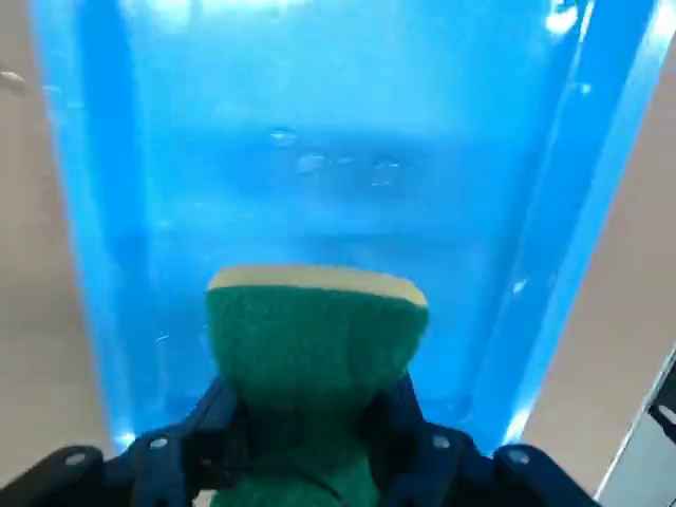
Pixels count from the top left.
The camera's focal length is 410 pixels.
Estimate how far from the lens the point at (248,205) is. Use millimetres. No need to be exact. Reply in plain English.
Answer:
216 mm or so.
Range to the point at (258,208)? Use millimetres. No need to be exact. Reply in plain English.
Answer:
The depth is 217 mm.
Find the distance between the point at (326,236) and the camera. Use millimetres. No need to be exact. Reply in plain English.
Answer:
About 228 mm.
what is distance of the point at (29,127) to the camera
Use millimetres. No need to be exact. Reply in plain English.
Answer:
Depth: 192 mm.
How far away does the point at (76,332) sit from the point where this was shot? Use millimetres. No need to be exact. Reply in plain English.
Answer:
243 mm or so.
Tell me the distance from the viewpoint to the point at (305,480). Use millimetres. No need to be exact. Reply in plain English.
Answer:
I'd estimate 124 mm.
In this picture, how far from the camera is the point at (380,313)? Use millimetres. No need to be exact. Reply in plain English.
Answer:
The camera is 109 mm from the point at (380,313).
